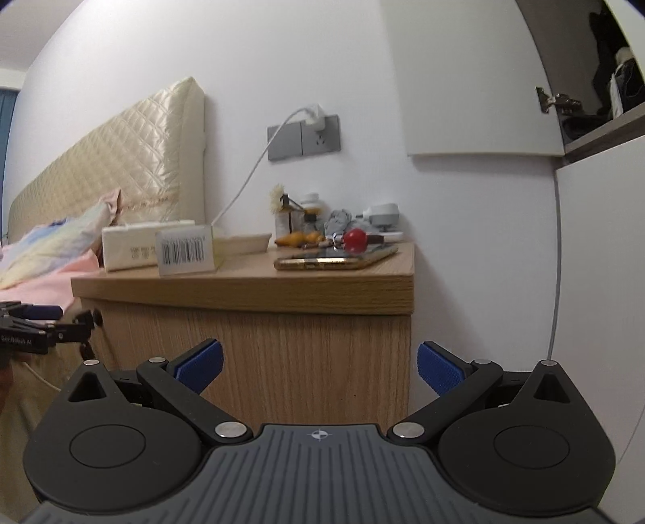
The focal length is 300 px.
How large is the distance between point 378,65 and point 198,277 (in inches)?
24.60

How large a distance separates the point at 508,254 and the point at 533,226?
0.277 feet

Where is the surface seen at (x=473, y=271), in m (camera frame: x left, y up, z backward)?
(-0.323, -0.004, -0.572)

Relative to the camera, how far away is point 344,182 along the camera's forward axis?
2.073 ft

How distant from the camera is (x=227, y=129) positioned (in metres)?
0.699

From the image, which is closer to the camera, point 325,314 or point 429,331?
point 325,314

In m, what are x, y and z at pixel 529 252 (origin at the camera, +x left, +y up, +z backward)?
(-0.444, 0.036, -0.525)

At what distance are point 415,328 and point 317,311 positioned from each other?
49.1 centimetres

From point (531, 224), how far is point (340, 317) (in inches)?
21.66

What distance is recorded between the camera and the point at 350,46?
57.3cm

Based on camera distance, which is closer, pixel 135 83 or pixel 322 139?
pixel 322 139

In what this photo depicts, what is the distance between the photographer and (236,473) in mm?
43

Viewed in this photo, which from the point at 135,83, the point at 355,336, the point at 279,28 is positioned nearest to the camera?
the point at 355,336

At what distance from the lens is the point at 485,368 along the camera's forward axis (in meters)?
0.082

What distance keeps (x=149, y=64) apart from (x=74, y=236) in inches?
26.32

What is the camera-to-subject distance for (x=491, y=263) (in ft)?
1.828

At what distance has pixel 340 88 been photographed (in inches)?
23.63

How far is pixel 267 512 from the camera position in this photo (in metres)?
0.034

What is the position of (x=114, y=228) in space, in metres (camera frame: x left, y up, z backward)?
(0.270, 0.055, -0.332)

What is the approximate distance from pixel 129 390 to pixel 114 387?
14mm

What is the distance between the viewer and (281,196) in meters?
0.589

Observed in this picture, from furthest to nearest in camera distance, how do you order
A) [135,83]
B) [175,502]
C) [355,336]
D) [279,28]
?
1. [135,83]
2. [279,28]
3. [355,336]
4. [175,502]

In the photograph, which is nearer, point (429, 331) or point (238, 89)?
point (429, 331)
